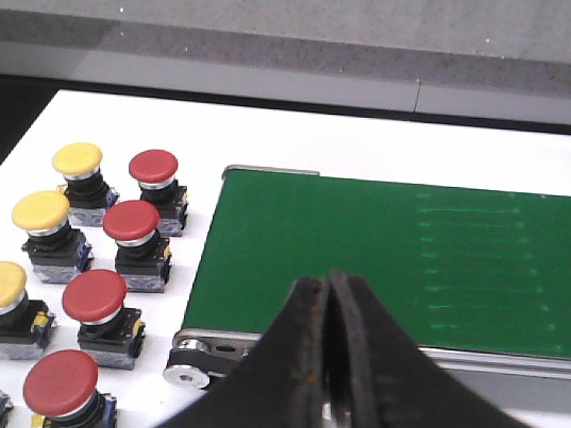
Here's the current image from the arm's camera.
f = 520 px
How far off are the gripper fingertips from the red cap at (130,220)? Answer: roughly 300 millimeters
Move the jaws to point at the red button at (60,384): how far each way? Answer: left: 145 millimeters / down: 131 millimeters
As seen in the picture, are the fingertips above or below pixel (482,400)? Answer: above
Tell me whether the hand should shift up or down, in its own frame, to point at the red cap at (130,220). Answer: down
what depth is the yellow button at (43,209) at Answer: roughly 381 millimeters
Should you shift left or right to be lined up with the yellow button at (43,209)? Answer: left
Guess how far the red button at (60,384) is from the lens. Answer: roughly 294 millimeters
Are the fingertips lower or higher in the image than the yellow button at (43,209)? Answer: lower
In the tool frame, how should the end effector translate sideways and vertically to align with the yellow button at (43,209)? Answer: left: 200 millimeters / down: 73 millimeters
